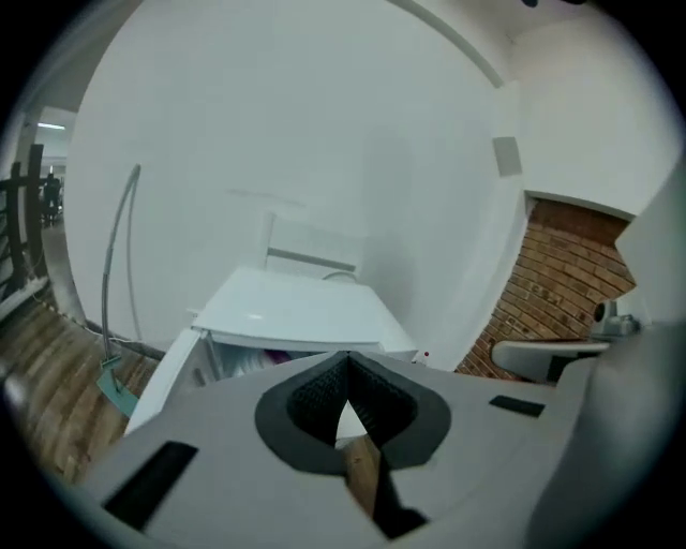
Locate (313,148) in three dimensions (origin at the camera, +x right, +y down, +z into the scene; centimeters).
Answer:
(-9.8, -39.6, 43.4)

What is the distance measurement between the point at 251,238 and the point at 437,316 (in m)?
1.048

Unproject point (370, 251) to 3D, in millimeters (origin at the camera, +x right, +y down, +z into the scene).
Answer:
(101, -85, 618)

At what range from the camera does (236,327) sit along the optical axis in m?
0.238

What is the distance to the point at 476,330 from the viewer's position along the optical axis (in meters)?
0.861

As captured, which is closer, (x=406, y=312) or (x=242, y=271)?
(x=242, y=271)

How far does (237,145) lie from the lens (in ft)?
1.209

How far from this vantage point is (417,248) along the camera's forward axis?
2.206ft

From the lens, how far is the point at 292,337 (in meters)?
0.265

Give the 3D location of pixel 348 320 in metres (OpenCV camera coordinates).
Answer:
(0.010, 0.107, 0.362)

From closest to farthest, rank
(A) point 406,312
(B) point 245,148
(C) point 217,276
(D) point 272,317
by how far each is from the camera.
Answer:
(D) point 272,317 < (B) point 245,148 < (C) point 217,276 < (A) point 406,312

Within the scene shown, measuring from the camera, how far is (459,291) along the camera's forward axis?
0.860 metres

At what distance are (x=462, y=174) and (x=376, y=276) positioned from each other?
25.26 inches

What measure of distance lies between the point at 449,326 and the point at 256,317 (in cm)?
107.1

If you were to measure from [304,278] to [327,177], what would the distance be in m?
0.336

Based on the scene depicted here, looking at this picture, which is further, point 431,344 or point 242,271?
point 431,344

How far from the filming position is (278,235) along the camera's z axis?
49.2 centimetres

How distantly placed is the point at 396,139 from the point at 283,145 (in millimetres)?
393

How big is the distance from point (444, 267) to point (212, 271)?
1.027 m

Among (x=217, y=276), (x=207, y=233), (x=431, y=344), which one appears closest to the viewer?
(x=207, y=233)

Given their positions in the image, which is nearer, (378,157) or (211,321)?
(211,321)

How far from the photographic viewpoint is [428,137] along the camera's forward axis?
0.495 metres

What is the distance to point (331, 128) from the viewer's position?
0.419 meters
